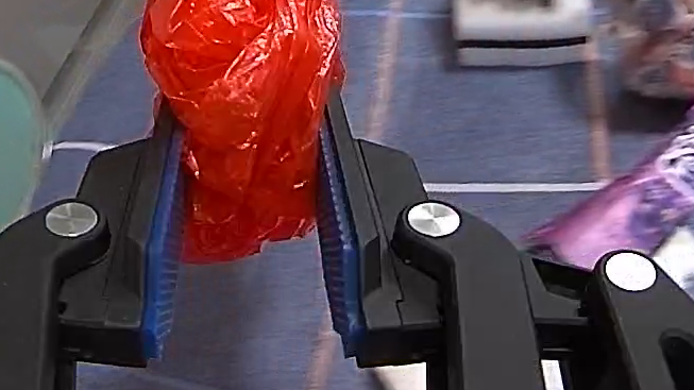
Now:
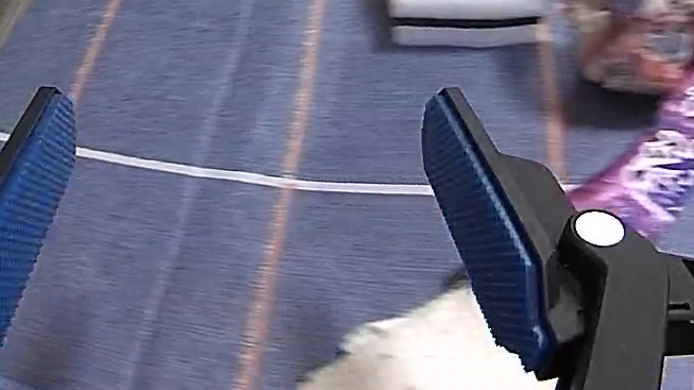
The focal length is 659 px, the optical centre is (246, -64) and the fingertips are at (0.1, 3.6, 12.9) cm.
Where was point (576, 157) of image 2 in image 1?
[621, 157]
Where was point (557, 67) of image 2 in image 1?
[603, 81]
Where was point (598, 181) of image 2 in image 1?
[634, 173]
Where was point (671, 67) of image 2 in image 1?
out of view
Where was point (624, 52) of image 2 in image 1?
[658, 60]
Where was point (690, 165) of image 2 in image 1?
out of view
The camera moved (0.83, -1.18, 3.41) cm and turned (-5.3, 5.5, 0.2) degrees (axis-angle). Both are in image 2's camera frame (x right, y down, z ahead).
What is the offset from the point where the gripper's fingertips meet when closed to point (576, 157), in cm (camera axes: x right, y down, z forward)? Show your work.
Same point in image 1: (621, 157)
Lens distortion: too large to triangulate
Estimated depth ~ 19.3 cm
Right of the camera ~ 11.1 cm
Down from the camera ~ 7.4 cm
From the fingertips = (right, down, depth) - fingertips = (11.1, 7.4, 19.3) - (0.1, 3.6, 12.9) = (11.0, 3.8, 6.4) cm
If I closed now, would that point be between the fingertips? no
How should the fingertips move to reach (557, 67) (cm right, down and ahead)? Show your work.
Same point in image 1: (603, 81)
Lens distortion: too large to triangulate
Estimated depth ~ 22.1 cm
Right of the camera ~ 11.5 cm
Down from the camera ~ 4.8 cm
From the fingertips = (right, down, depth) - fingertips = (11.5, 4.8, 22.1) - (0.1, 3.6, 12.9) = (11.4, 1.2, 9.2) cm
If I closed now, would that point be between the fingertips? no
